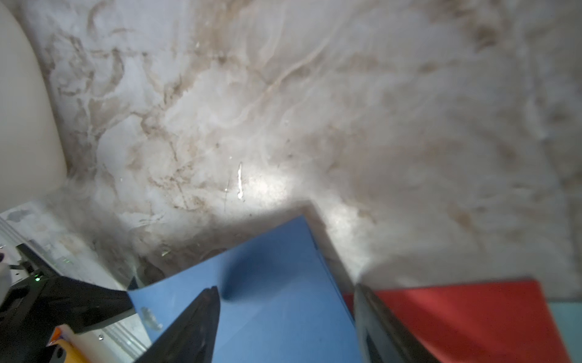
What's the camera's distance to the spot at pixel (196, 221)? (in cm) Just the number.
13.0
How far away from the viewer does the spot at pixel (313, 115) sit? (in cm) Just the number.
7.7
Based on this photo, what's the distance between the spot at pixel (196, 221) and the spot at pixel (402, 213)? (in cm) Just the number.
11.5
